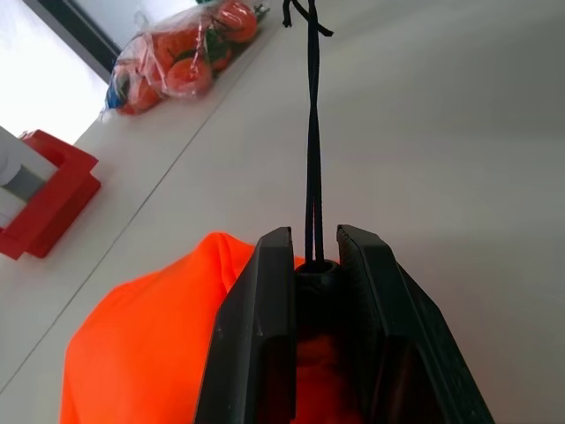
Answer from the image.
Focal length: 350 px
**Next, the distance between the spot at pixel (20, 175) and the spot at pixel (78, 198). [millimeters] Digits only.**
54

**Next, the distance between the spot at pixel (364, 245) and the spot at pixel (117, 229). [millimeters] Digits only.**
266

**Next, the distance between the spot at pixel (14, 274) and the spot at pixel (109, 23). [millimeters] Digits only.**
726

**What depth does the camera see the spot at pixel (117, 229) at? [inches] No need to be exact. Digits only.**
11

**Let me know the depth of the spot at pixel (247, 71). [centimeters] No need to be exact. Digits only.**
34

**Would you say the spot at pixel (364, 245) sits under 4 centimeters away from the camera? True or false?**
False

